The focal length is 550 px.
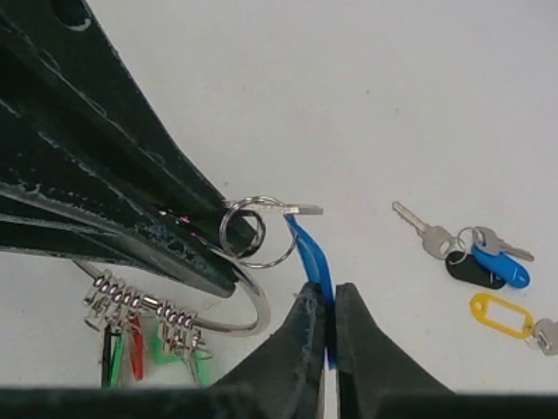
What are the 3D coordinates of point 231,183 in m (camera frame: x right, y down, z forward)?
(-0.030, -0.017, 0.361)

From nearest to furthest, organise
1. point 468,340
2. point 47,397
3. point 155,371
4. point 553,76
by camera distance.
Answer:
point 47,397
point 155,371
point 468,340
point 553,76

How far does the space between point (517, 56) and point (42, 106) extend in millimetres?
481

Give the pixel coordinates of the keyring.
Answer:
(245, 310)

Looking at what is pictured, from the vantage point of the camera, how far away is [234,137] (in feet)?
1.244

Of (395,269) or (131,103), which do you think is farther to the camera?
(395,269)

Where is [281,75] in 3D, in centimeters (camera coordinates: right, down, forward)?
(0.3, -10.0, 41.6)

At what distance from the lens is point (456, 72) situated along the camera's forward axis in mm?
466

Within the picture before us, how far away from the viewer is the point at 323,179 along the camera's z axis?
1.249 ft

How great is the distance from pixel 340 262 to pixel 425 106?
0.544ft

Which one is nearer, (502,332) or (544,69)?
(502,332)

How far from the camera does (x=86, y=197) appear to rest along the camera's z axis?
4.73 inches

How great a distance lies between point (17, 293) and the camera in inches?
11.77

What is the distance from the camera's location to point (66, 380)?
0.931 feet

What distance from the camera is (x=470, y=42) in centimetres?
49.0

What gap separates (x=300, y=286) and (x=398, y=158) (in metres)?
0.133

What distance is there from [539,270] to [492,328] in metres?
0.068

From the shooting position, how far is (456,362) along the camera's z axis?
13.30 inches
